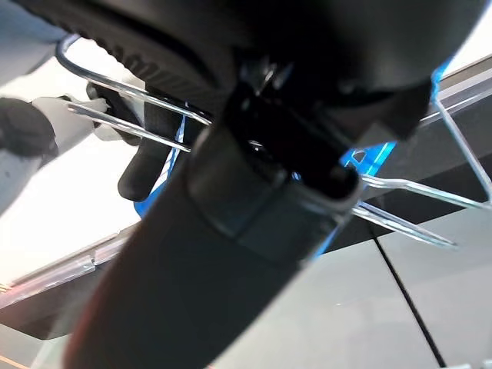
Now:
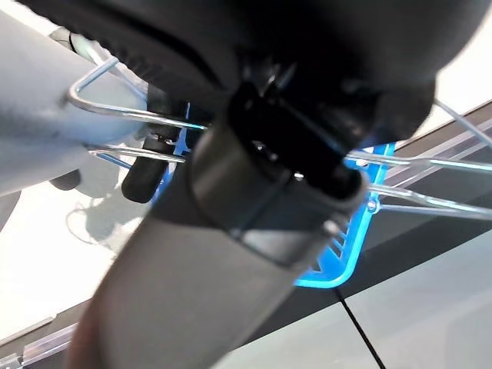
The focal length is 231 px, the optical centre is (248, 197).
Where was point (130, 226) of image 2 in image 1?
hidden
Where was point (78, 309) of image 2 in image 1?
hidden
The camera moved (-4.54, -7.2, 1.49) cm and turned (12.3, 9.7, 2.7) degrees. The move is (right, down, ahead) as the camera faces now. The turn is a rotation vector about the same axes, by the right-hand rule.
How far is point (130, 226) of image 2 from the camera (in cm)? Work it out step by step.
In image 1: hidden, so can't triangulate
Estimated depth ≈ 54.1 cm
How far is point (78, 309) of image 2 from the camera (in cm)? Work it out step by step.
In image 1: hidden, so can't triangulate
Estimated depth ≈ 62.0 cm
